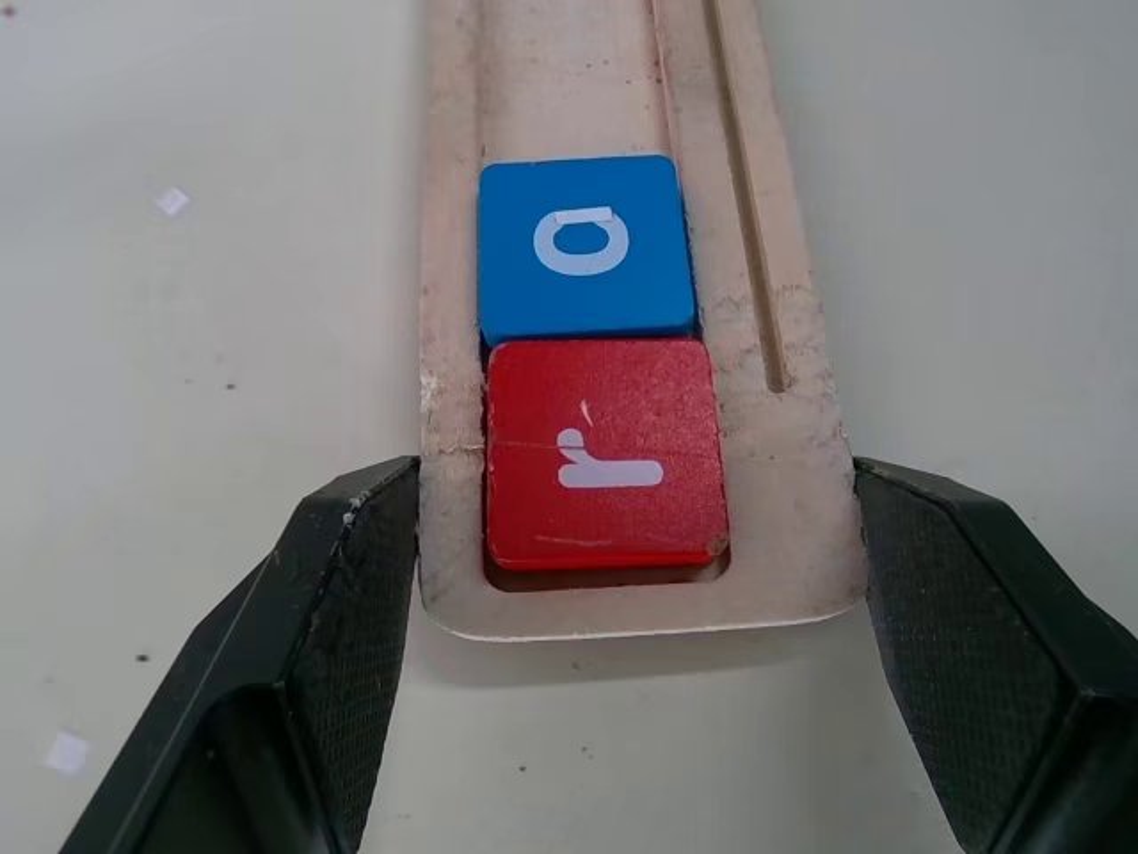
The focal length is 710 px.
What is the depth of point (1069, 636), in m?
0.06
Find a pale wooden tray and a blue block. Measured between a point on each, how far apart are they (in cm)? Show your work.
Pale wooden tray: pixel (536, 79), depth ~ 12.5 cm
Blue block: pixel (582, 241), depth ~ 10.6 cm
Gap across the image ~ 3.5 cm
Depth gap = 12.5 - 10.6 = 1.9 cm
Total distance = sqrt(gap across the image**2 + depth gap**2) = sqrt(3.5**2 + 1.9**2) = 4.0 cm
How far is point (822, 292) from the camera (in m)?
0.11
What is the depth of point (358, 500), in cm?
8.3
